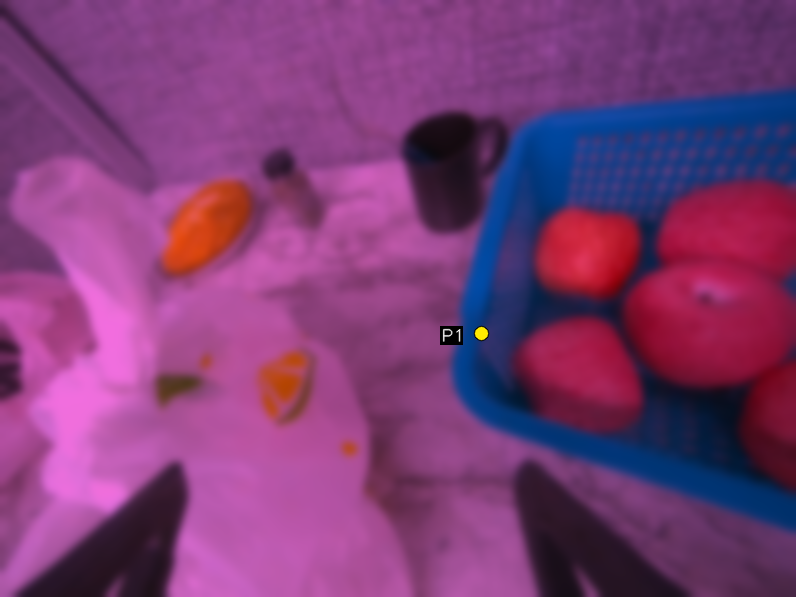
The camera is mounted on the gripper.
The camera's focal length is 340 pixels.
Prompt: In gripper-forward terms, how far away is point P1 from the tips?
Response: 12.8 cm in the pointing direction.

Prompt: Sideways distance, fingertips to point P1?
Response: Should be 8.5 cm to the right.

